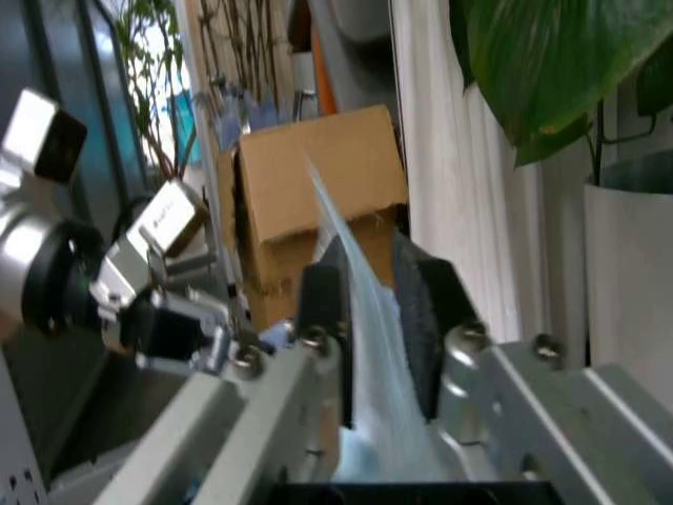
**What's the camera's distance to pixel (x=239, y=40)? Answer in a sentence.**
In this image, the depth of pixel (x=239, y=40) is roughly 1471 mm.

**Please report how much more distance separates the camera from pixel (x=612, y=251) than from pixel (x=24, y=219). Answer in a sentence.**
From the camera, pixel (x=612, y=251) is more distant than pixel (x=24, y=219) by 127 mm.

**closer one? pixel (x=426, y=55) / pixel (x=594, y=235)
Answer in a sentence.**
Of pixel (x=426, y=55) and pixel (x=594, y=235), the camera is closer to pixel (x=594, y=235).

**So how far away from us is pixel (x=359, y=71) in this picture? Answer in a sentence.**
The camera is separated from pixel (x=359, y=71) by 1010 mm.

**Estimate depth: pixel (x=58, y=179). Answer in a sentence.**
From the lens, pixel (x=58, y=179) is about 252 mm away.

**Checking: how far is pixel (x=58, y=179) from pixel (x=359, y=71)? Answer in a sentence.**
The actual distance between pixel (x=58, y=179) and pixel (x=359, y=71) is close to 889 mm.

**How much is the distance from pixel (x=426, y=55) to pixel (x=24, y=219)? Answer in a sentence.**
The real-world distance between pixel (x=426, y=55) and pixel (x=24, y=219) is approximately 575 mm.

